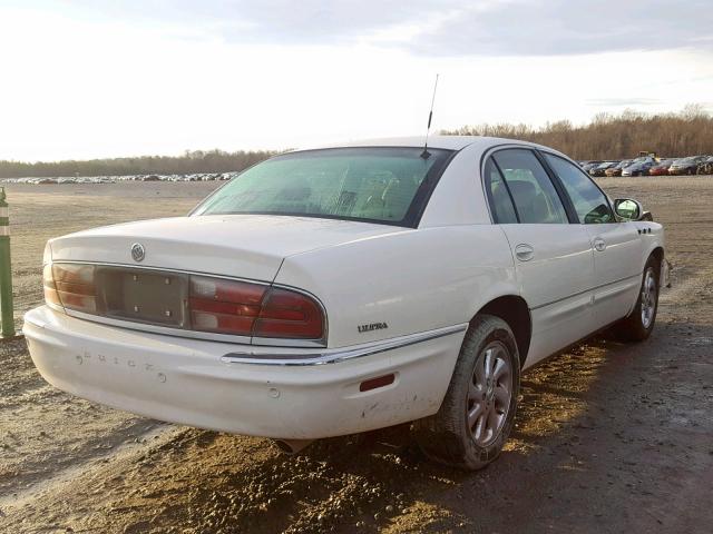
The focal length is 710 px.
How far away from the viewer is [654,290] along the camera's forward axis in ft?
19.3

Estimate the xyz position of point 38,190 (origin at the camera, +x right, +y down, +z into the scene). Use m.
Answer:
(-27.49, -6.60, 61.38)

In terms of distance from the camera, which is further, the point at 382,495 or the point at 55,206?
the point at 55,206

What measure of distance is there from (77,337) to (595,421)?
2792mm

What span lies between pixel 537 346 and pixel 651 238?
237 centimetres

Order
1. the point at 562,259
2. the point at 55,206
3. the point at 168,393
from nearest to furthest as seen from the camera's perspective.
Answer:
the point at 168,393 → the point at 562,259 → the point at 55,206

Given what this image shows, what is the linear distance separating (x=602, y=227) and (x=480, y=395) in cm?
198

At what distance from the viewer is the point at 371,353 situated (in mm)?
2611

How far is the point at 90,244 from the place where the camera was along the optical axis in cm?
296

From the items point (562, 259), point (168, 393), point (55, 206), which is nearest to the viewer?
point (168, 393)

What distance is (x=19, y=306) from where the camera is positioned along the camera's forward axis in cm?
706

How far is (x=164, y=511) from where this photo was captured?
2.95 metres

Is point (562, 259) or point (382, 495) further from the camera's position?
point (562, 259)

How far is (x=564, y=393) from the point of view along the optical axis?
454 centimetres

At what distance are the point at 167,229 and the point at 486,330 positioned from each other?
1.47 metres

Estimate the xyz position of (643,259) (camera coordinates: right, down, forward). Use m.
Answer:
(2.21, -0.06, 5.47)

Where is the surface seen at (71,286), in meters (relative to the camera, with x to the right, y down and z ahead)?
(-1.22, 0.08, 3.04)

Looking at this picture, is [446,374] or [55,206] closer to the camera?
[446,374]

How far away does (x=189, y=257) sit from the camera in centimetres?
267

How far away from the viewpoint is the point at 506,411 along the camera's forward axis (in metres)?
3.48

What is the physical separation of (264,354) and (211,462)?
3.97ft

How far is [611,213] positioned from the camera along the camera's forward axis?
16.7 feet

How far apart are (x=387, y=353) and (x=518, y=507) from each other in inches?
36.7
